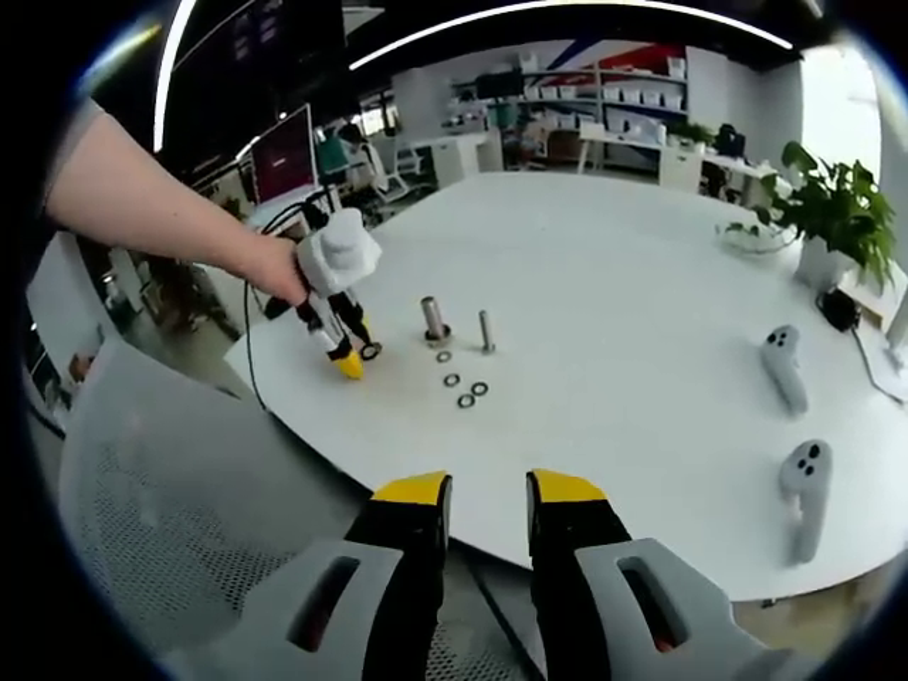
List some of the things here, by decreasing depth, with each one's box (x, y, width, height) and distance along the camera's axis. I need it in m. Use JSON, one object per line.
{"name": "computer monitor", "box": [475, 70, 49, 29], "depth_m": 2.758}
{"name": "computer monitor", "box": [251, 105, 68, 99], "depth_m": 0.605}

